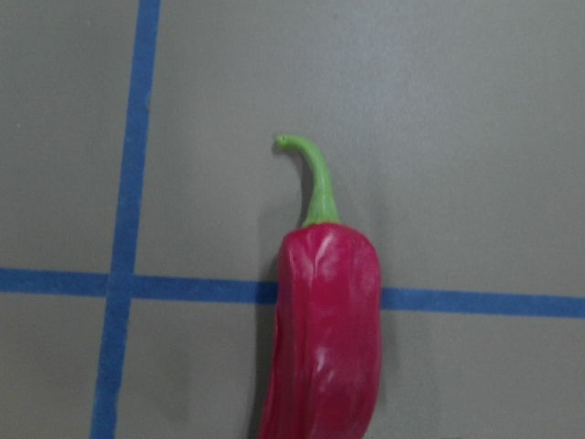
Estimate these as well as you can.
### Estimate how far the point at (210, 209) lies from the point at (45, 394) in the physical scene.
The distance is about 100 millimetres.

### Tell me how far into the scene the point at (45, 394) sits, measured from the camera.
It's about 171 millimetres away.

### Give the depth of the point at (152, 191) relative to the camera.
Roughly 187 millimetres.

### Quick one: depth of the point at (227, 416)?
The depth is 176 millimetres.

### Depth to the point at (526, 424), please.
Around 187 millimetres.

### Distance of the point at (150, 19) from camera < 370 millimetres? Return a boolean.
true

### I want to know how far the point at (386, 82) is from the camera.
Depth: 205 millimetres.

